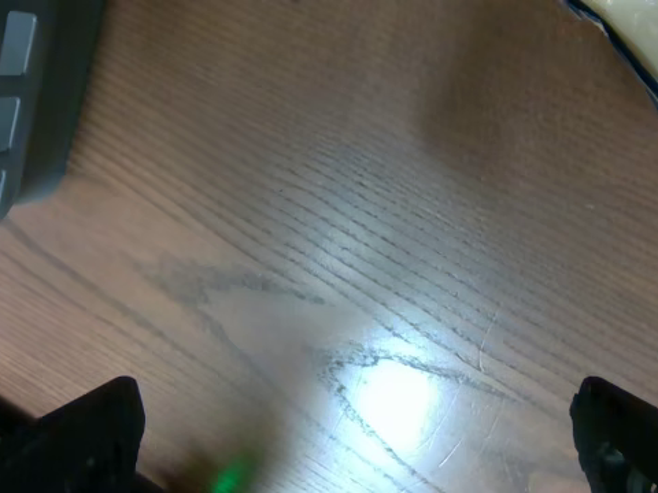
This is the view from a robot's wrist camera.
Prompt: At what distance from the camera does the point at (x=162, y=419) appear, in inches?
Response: The depth is 11.4 in.

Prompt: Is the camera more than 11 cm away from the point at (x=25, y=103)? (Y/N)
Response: Y.

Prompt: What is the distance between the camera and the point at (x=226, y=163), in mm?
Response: Depth: 226 mm.

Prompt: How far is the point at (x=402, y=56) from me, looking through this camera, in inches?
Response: The depth is 7.4 in.

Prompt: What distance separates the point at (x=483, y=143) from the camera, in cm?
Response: It's roughly 18.7 cm from the lens.

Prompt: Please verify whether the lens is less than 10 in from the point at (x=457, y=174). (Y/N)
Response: Y.

